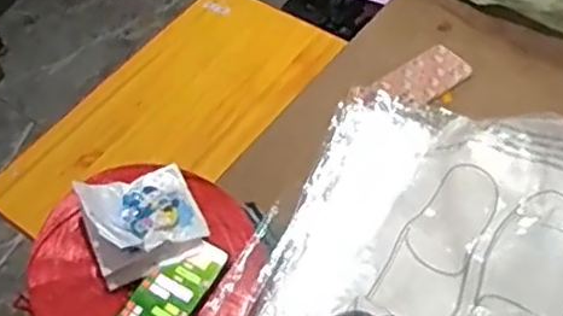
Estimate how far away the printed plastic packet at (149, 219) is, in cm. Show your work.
Edges: (88, 243), (197, 203)
Physical size ≈ 13.7 cm
Size in the image = √((197 − 88)² + (243 − 203)²) = 116 px
Focal length ≈ 690 px
Distance from the camera = focal length × physical size / size in the image = 690 × 13.7 / 116 = 81.5 cm
